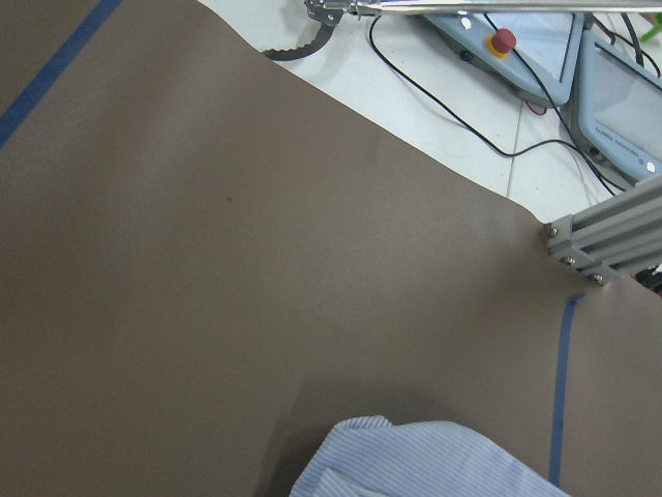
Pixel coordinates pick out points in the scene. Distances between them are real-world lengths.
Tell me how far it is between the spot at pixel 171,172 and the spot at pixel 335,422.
Around 17.6 centimeters

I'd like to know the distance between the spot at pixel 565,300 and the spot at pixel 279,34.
Around 37.6 centimeters

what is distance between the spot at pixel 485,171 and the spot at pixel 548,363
Around 27.1 centimeters

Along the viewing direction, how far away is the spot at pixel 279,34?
Around 49.9 centimeters

